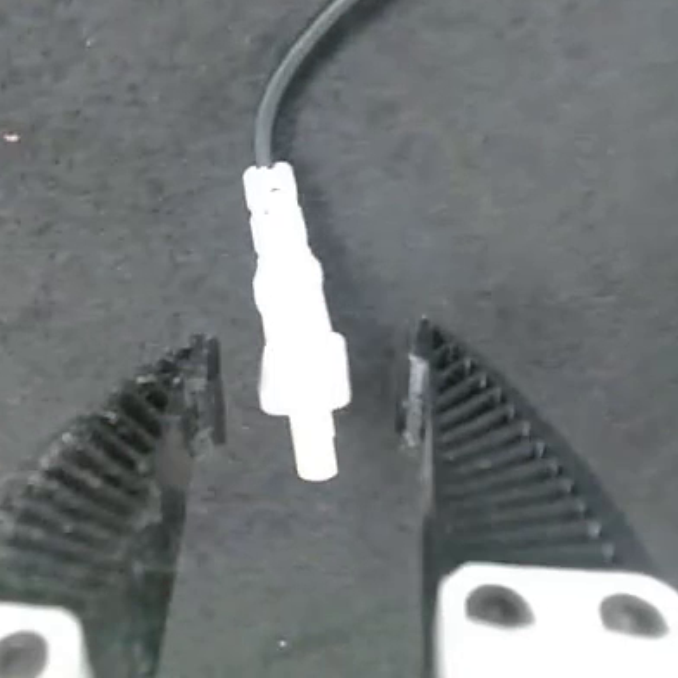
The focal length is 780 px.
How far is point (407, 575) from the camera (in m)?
0.17
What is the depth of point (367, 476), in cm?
16.3
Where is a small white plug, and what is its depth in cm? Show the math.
Pixel: (303, 379)
Endpoints: (288, 165), (311, 479)
Size in pixels = √((311 - 288)² + (479 - 165)²) = 315 px
True size ≈ 5.4 cm
Depth = focal length × true size / size in pixels = 780 × 5.4 / 315 = 13.4 cm
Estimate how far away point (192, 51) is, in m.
0.12
